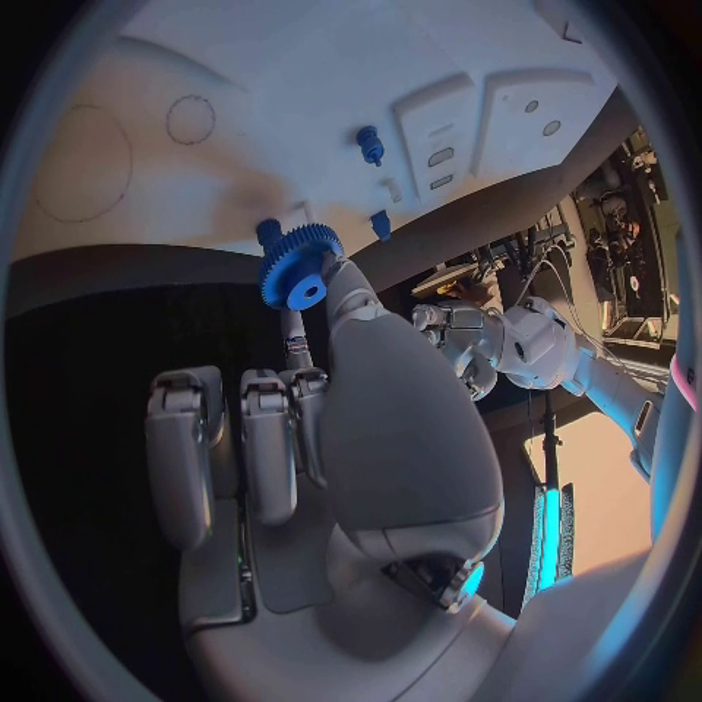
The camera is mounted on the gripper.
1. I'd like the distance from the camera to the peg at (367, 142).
95mm.
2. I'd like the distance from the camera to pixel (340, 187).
142mm.
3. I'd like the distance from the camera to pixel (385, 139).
104mm.
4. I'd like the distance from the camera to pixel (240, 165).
86mm.
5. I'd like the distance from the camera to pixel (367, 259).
341mm.
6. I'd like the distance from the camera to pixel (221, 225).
123mm.
